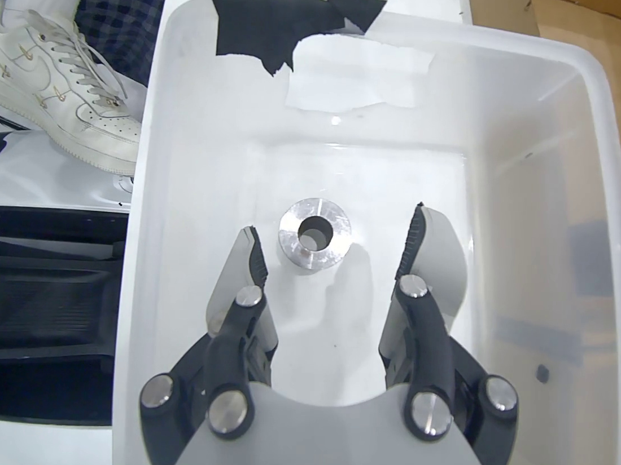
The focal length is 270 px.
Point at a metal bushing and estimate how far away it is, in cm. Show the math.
Pixel: (314, 234)
Edges: (312, 198), (317, 270)
Apparent size = √((317 - 312)² + (270 - 198)²) = 72 px
Physical size ≈ 3.8 cm
Distance from the camera = focal length · physical size / apparent size = 270 · 3.8 / 72 = 14.2 cm
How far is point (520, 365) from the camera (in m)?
0.155
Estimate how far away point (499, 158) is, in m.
0.183
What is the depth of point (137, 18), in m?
0.333
